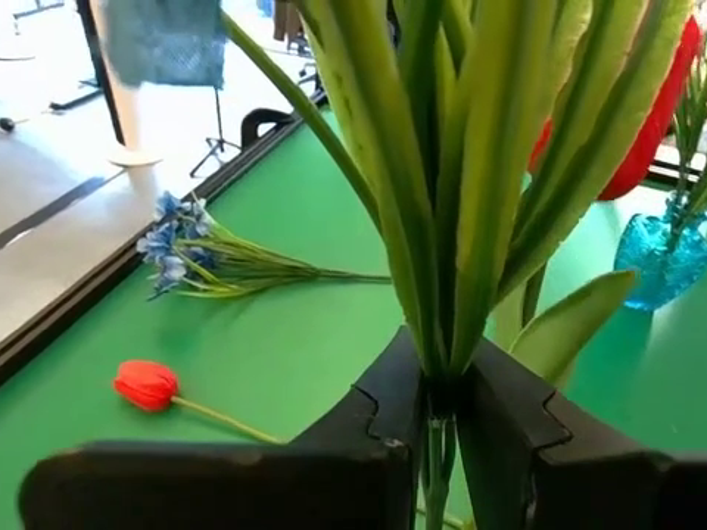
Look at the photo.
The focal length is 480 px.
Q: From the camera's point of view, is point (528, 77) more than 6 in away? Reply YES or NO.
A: NO.
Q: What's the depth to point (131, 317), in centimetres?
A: Approximately 45.9 cm.
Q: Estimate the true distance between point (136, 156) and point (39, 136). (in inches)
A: Approximately 23.1 in.
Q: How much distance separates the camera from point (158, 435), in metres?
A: Approximately 0.371 m.
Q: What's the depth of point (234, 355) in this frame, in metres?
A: Approximately 0.436 m.
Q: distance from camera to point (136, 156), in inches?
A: Approximately 105.9 in.
